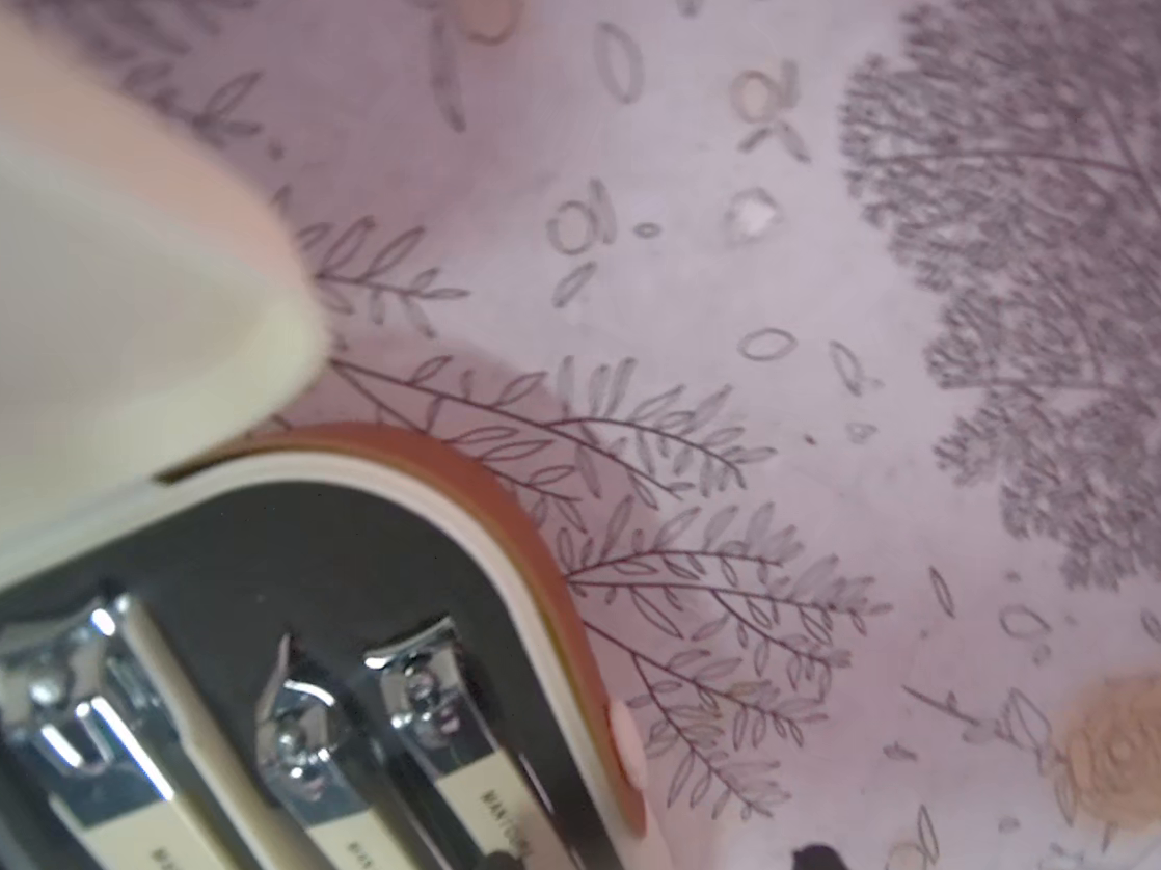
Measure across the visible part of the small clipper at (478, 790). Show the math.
Actual span ≈ 1.2 cm
Endpoints: (449, 806), (523, 768)
Span in the image = √((523 − 449)² + (806 − 768)²) = 83 px
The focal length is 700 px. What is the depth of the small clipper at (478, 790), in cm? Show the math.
Distance = focal length × actual span ÷ span in the image = 700 × 1.2 ÷ 83 = 10.1 cm
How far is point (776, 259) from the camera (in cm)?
9.7
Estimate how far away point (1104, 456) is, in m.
0.11
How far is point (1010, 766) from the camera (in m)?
0.12
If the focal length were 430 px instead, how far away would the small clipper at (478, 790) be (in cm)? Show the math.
Distance = focal length × actual span ÷ span in the image = 430 × 1.2 ÷ 83 = 6.2 cm
